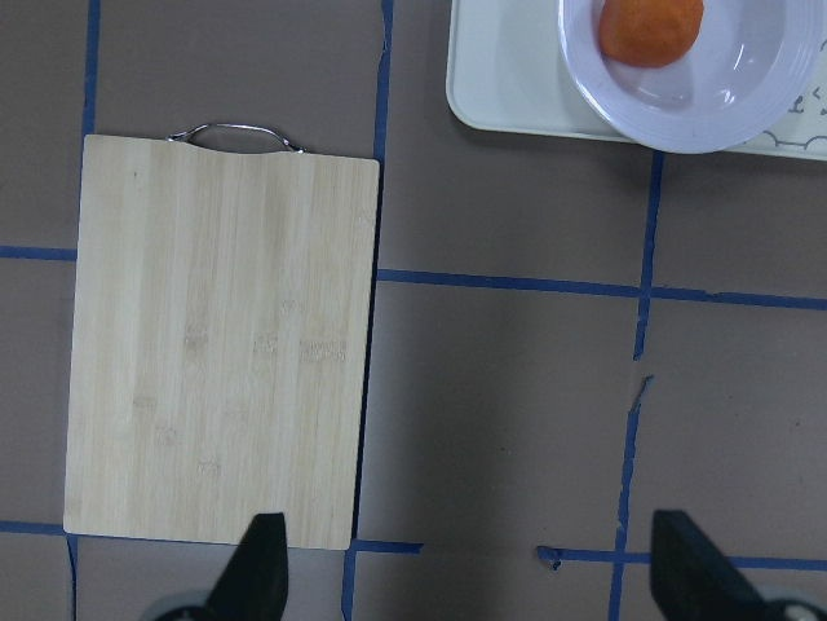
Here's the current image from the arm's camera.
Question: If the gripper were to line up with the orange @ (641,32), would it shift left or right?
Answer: right

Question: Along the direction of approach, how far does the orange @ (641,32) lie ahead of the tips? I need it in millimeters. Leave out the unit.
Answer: 322

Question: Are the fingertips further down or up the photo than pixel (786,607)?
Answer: up

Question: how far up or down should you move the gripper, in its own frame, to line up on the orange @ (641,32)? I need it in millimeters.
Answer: 234 up

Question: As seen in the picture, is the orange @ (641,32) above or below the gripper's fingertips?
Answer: above

